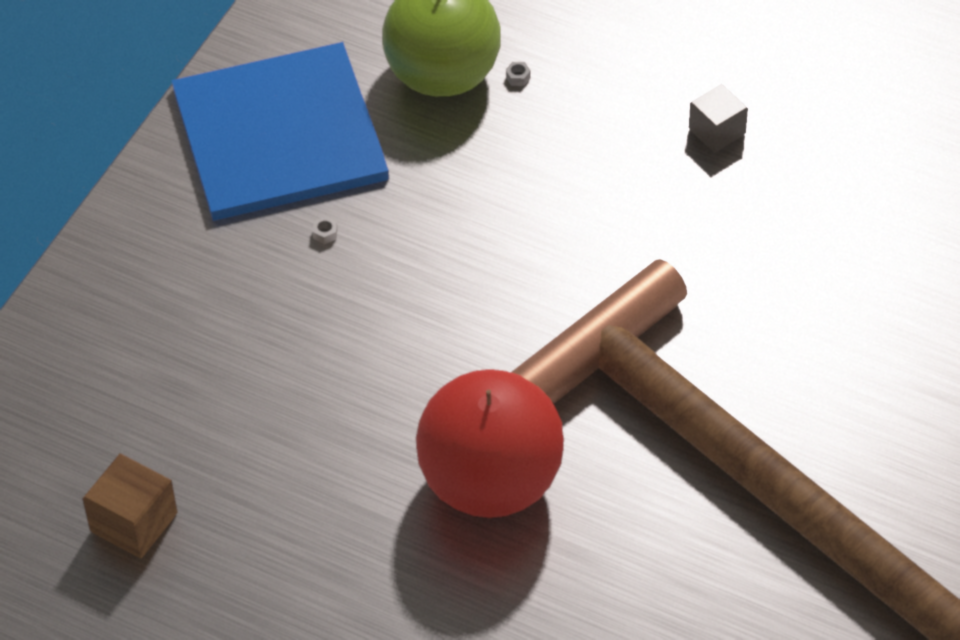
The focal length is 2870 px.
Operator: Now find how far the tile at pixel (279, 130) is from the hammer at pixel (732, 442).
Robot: 0.33 m
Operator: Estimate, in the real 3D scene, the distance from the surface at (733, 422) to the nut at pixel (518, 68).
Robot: 0.29 m
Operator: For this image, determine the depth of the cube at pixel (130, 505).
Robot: 1.43 m
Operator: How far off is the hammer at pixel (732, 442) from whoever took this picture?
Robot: 1.46 m
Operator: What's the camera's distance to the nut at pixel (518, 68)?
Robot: 1.65 m
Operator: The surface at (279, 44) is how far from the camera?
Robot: 1.66 m
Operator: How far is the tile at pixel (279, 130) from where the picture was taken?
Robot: 1.61 m
